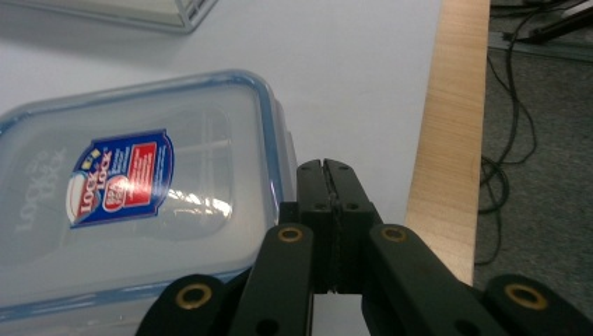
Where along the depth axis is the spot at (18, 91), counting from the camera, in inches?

Estimated at 8.4 inches.

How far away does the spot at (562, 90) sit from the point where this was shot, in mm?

It's 1004 millimetres away.

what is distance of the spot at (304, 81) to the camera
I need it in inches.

It's about 7.8 inches away.

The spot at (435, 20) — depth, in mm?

Roughly 222 millimetres from the viewpoint.

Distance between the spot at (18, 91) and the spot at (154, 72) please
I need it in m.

I get 0.098 metres.

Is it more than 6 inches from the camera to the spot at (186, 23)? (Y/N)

Y.

